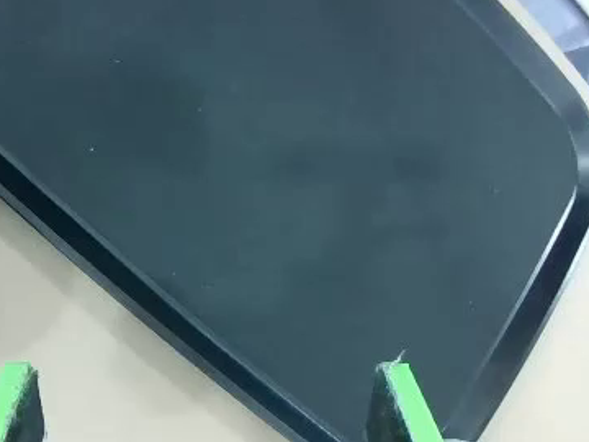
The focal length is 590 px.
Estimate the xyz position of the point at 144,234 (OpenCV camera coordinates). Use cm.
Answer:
(-6.5, 0.6, 25.3)

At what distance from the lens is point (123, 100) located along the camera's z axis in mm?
256

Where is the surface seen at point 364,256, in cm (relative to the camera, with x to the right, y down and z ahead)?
(3.4, 1.7, 28.9)

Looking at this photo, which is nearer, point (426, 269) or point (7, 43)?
point (7, 43)

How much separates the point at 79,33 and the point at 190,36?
0.174 feet

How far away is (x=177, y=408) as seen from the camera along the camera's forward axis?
254 mm

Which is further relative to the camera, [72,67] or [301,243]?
[301,243]

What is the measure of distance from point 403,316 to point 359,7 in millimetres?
164

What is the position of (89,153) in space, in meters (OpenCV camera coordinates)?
(-0.090, -0.030, 0.248)

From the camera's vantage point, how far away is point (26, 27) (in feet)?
0.800

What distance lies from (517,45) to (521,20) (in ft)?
0.102

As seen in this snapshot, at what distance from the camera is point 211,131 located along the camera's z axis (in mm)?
269

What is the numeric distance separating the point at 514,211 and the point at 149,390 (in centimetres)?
22.0

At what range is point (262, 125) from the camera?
0.278 m

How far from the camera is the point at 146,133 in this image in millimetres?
258

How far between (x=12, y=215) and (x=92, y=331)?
6.2 centimetres

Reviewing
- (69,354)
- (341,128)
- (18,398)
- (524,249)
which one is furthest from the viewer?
(524,249)

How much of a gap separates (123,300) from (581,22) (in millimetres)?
1819

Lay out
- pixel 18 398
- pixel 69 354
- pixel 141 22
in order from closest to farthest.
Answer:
1. pixel 18 398
2. pixel 69 354
3. pixel 141 22

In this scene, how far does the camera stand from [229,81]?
0.902ft

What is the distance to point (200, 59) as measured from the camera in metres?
0.271

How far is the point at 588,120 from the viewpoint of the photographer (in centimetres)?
34.5

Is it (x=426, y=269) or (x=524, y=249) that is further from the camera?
(x=524, y=249)
